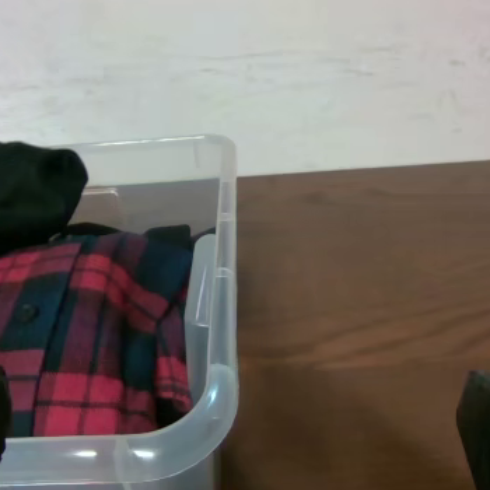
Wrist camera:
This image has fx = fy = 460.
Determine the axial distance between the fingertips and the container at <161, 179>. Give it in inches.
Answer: 10.8 in
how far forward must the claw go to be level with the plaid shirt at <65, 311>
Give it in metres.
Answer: 0.115 m
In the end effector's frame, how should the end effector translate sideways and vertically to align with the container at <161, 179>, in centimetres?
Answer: left: 5.9 cm, down: 3.6 cm
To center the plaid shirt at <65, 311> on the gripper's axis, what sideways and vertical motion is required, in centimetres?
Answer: left: 8.3 cm, down: 5.3 cm
